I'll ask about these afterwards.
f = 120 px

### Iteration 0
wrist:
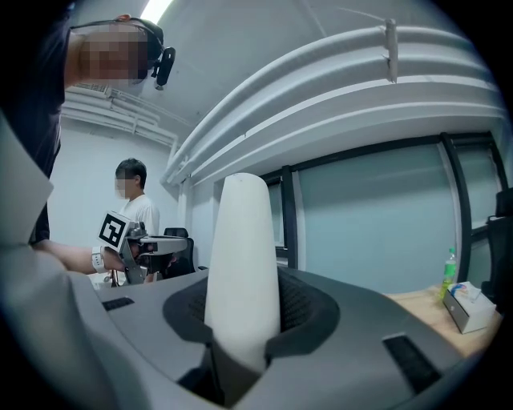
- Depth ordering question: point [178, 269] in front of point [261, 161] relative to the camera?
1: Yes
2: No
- 2
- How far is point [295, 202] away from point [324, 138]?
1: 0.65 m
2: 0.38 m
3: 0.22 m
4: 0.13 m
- 1

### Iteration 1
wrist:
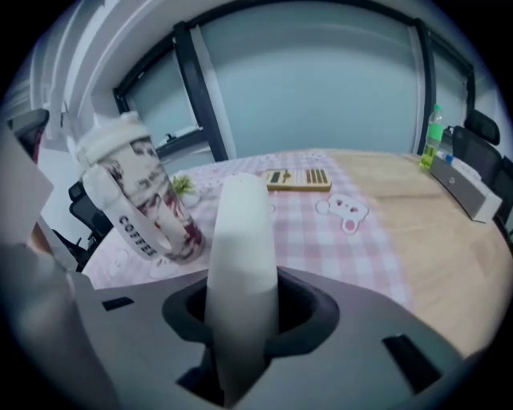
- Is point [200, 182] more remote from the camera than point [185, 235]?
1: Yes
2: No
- 1
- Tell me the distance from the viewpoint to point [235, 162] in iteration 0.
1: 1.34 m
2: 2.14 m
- 1
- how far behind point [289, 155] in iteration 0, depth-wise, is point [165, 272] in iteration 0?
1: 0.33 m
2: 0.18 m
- 2

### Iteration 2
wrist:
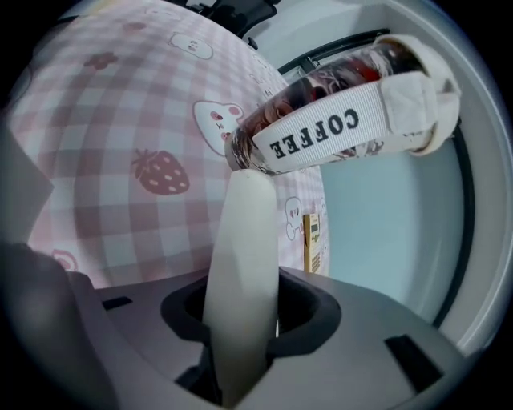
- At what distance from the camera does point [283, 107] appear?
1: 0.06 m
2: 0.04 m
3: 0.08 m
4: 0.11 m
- 3
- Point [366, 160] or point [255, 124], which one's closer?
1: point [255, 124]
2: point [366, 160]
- 1
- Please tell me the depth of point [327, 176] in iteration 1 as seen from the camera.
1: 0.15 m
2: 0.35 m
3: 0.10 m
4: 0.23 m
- 4
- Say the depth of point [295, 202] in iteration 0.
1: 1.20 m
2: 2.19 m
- 1
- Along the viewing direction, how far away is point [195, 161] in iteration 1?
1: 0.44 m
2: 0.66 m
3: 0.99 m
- 3
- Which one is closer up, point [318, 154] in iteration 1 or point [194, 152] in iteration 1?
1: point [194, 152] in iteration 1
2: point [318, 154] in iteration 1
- 2
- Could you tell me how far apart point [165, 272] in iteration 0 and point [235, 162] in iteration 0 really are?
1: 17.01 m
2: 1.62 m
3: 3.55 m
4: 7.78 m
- 2
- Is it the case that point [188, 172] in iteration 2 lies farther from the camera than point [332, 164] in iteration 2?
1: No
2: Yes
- 1
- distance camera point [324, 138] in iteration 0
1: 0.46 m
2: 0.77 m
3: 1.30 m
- 2
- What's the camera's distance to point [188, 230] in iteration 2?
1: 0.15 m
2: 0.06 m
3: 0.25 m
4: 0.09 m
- 4
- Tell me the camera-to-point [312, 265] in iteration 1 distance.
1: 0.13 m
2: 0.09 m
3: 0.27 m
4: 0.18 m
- 1
